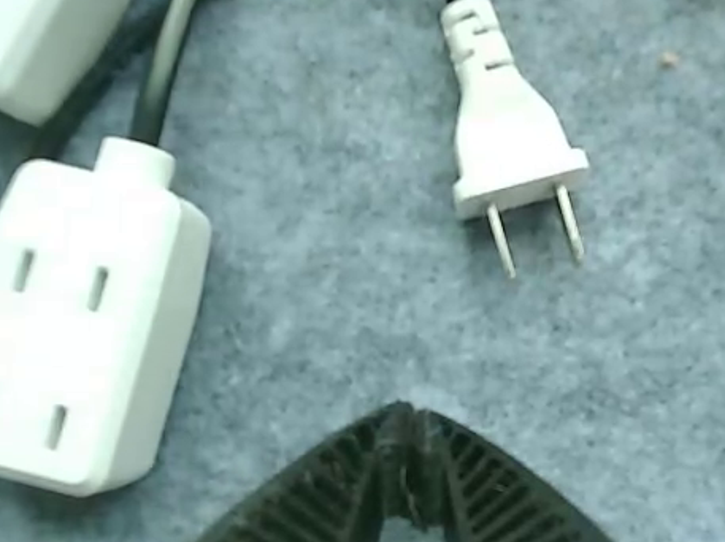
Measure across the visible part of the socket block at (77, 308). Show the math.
Real size ≈ 5.7 cm
Edges: (27, 482), (127, 140)
Size in the image = sqrt((127 - 27)^2 + (482 - 140)^2) = 356 px
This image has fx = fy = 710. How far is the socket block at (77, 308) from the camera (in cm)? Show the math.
Depth = focal length * real size / size in the image = 710 * 5.7 / 356 = 11.4 cm
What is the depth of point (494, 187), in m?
0.121
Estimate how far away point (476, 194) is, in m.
0.121
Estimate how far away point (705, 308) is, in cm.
13.3
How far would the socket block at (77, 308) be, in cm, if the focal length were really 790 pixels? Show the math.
Depth = focal length * real size / size in the image = 790 * 5.7 / 356 = 12.6 cm
